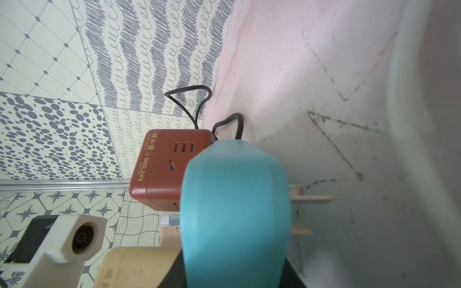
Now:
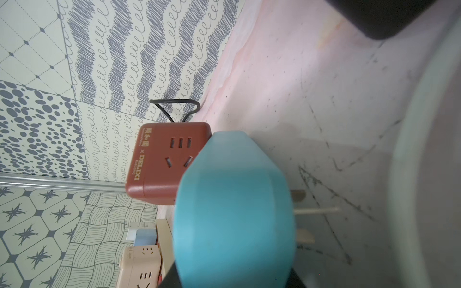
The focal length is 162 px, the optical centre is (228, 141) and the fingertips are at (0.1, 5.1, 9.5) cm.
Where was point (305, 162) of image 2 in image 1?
[313, 105]
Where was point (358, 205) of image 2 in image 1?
[364, 125]
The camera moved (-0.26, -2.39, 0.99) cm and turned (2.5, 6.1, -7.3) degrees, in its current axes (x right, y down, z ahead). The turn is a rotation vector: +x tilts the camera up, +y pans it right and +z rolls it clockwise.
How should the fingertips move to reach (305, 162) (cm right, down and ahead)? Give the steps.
Same point in image 1: (313, 105)
Lens distortion: small, but non-square pixels can throw off triangulation
Depth by eye ≈ 10.4 cm
Right of the camera = (x − centre x) × depth / focal length = (305 − 228) × 10.4 / 162 = 4.9 cm
Down from the camera = (y − centre y) × depth / focal length = (162 − 141) × 10.4 / 162 = 1.3 cm
From the fingertips = (right, down, depth) − fingertips = (4.9, 1.3, 10.4) − (0.1, 5.1, 9.5) = (4.8, -3.8, 0.9) cm
Between the fingers? no
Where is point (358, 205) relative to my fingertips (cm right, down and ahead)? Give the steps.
Same point in image 1: (364, 125)
Lens distortion: small, but non-square pixels can throw off triangulation
Depth by eye ≈ 7.6 cm
Right of the camera ≈ 6.1 cm
Down from the camera ≈ 2.8 cm
From the fingertips = (right, down, depth) − fingertips = (6.1, 2.8, 7.6) − (0.1, 5.1, 9.5) = (6.0, -2.3, -1.9) cm
Between the fingers? no
